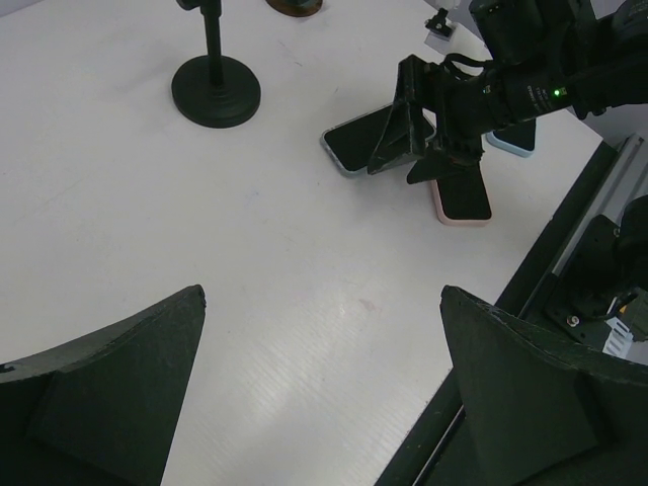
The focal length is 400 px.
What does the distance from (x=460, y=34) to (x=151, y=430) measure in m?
0.75

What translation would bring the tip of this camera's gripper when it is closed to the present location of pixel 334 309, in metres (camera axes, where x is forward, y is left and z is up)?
(0.290, -0.011, -0.049)

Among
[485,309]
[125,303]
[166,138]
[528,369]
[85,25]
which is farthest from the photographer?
[85,25]

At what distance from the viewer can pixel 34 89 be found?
46.8 centimetres

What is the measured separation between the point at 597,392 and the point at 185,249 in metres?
0.42

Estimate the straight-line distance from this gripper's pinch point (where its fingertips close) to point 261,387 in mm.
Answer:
279

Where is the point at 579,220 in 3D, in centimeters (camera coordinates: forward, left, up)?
(55.9, -36.0, 4.1)

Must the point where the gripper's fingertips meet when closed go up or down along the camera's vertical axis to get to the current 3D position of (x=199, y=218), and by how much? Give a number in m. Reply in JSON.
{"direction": "up", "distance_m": 0.052}

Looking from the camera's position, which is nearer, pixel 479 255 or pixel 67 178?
pixel 67 178

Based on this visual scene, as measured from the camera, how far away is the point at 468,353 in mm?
122

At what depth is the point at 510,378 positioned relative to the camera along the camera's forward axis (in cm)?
9.3

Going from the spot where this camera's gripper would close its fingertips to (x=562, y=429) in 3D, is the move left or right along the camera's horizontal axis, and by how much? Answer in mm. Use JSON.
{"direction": "right", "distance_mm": 46}

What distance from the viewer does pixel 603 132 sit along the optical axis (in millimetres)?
681

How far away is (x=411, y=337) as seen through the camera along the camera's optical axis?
0.44m

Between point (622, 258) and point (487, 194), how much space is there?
17.5 centimetres

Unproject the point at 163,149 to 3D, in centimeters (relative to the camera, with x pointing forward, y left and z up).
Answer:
(47.3, 19.5, 11.9)

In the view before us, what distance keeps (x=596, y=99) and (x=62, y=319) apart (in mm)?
507

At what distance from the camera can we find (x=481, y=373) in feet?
0.36

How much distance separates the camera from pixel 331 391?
40.5 centimetres

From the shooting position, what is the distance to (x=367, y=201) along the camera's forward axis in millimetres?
501

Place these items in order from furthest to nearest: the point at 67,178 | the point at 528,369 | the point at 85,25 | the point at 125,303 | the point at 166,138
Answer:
1. the point at 85,25
2. the point at 166,138
3. the point at 67,178
4. the point at 125,303
5. the point at 528,369

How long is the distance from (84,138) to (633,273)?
63.6 cm

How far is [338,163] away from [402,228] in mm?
115

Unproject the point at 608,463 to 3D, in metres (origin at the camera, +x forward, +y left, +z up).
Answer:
(0.064, -0.046, -0.035)

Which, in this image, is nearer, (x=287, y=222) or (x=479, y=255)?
(x=287, y=222)

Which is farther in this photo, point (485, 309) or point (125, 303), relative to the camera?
point (125, 303)

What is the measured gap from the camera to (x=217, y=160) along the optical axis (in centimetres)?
48.1
